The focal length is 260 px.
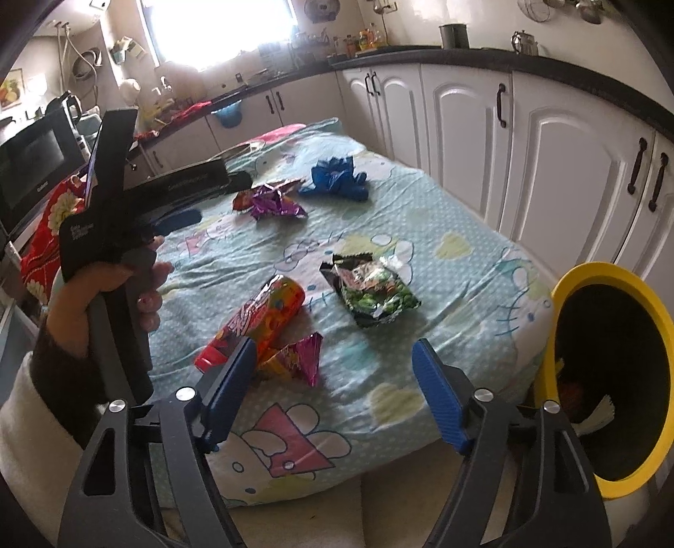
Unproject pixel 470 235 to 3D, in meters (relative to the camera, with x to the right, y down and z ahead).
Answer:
(0.123, -0.037, 0.209)

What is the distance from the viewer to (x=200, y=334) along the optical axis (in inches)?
7.77

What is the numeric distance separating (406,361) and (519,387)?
0.108 metres

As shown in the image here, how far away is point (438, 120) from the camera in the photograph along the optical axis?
0.752 m

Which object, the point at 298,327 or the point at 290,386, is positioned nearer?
the point at 290,386

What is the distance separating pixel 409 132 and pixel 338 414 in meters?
1.146

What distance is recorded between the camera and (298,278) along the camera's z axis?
220 millimetres

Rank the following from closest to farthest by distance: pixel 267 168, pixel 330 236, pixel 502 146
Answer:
1. pixel 330 236
2. pixel 267 168
3. pixel 502 146

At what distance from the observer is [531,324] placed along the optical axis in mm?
142

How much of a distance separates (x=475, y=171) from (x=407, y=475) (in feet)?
2.818

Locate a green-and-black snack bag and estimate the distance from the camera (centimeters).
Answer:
[371,291], 17.6 centimeters

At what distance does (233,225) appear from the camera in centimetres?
31.1

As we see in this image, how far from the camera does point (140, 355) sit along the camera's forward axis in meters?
0.137

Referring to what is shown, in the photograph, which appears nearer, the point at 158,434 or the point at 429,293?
the point at 158,434

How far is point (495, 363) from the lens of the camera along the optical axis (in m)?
0.133

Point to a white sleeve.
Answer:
(25, 426)

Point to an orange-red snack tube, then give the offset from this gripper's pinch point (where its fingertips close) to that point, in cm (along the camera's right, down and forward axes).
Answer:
[257,318], offset (-5.1, -0.9, 3.1)

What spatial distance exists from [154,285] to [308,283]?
0.124 meters

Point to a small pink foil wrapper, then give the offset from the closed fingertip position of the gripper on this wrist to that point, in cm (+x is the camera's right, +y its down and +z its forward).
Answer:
(299, 358), offset (-2.0, 0.8, 0.6)

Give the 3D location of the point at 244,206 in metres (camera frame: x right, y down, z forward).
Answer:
(-0.120, -0.093, 0.320)

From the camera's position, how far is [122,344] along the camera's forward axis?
0.412 feet
